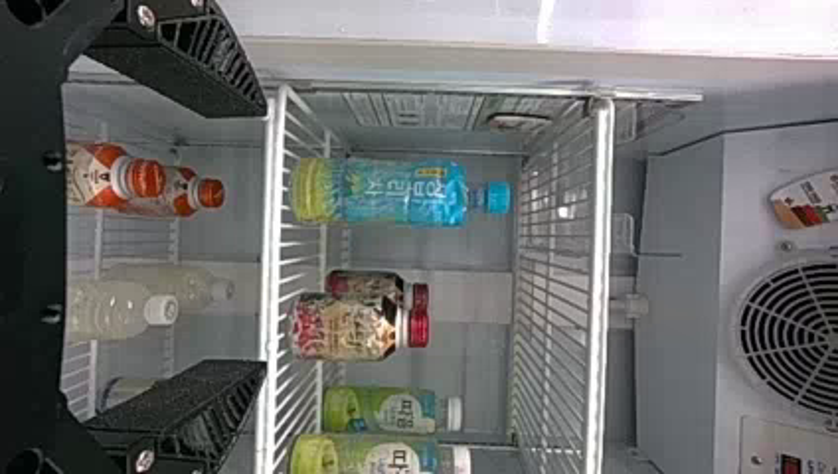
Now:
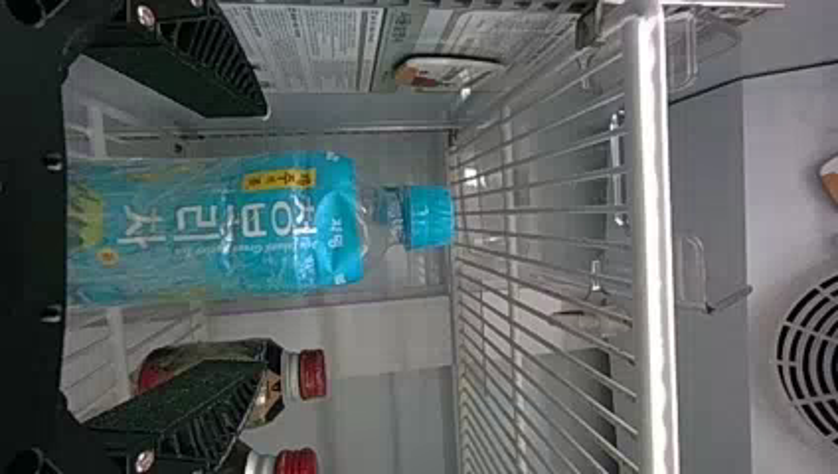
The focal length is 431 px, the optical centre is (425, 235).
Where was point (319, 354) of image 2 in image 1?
[424, 287]
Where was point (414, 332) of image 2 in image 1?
[484, 295]
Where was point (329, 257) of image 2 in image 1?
[449, 209]
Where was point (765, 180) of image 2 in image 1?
[736, 202]
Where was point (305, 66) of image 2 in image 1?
[438, 116]
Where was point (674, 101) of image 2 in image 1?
[687, 145]
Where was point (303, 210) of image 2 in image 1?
[440, 186]
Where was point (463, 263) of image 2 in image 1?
[524, 248]
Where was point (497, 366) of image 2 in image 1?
[537, 312]
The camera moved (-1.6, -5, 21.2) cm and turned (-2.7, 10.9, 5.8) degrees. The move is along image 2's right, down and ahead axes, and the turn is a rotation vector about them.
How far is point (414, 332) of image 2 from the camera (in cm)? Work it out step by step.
In image 1: (484, 295)
Lens distortion: small
With the camera's turn undone = (484, 295) rotated by (2.7, -10.9, -5.8) degrees = (406, 272)
Disparity in y = 272 - 332 = -60 px
Pixels from centre = 272 - 235 = 37 px
Depth = (focal length * move down - pixels from centre * move ahead) / disparity = (431 * (-5) - 37 * 21.2) / (-60) = (-2155 - 784.4) / (-60) = -2939.4 / (-60) = 49.0 cm
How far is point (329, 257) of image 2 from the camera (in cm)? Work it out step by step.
In image 1: (449, 209)
Lens distortion: small
With the camera's turn undone = (449, 209) rotated by (2.7, -10.9, -5.8) degrees = (363, 190)
Disparity in y = 190 - 257 = -67 px
Pixels from centre = 190 - 235 = -45 px
Depth = (focal length * move down - pixels from centre * move ahead) / disparity = (431 * (-5) - (-45) * 21.2) / (-67) = (-2155 - (-954)) / (-67) = -1201 / (-67) = 17.9 cm
